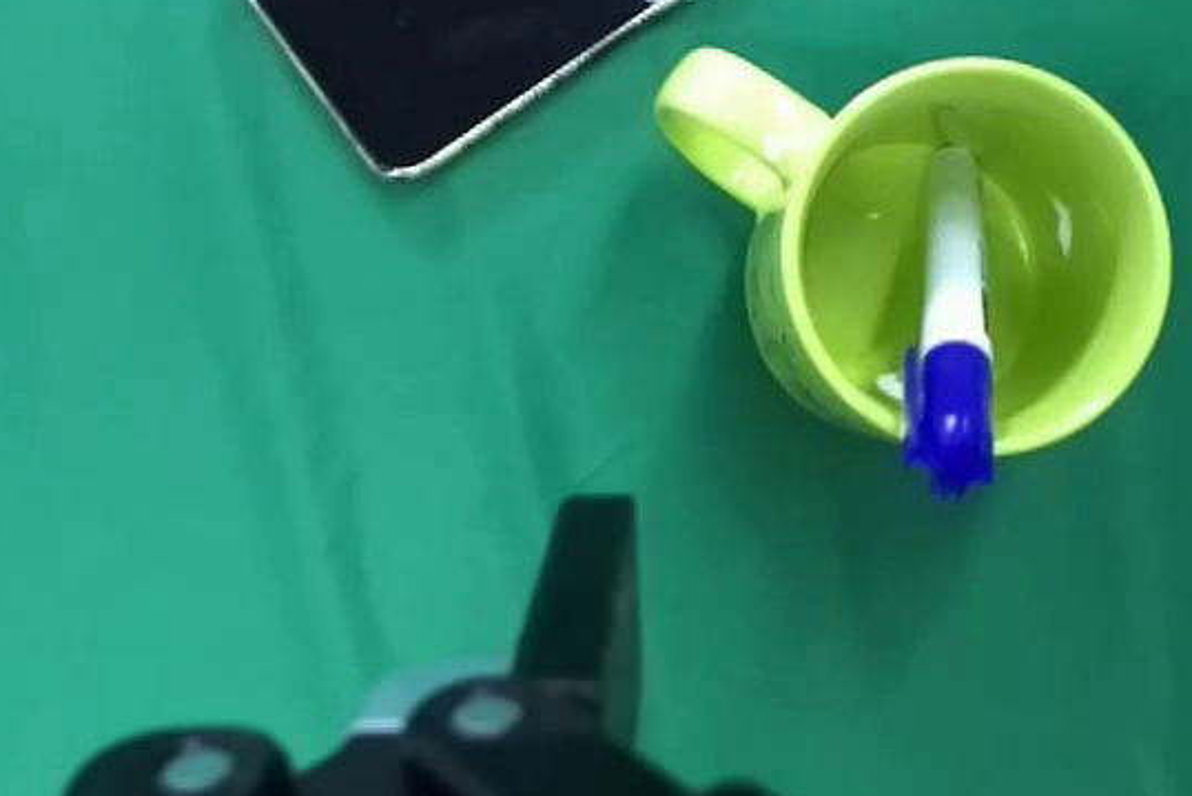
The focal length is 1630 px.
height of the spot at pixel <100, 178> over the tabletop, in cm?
0.0 cm
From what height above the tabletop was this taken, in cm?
43.4 cm
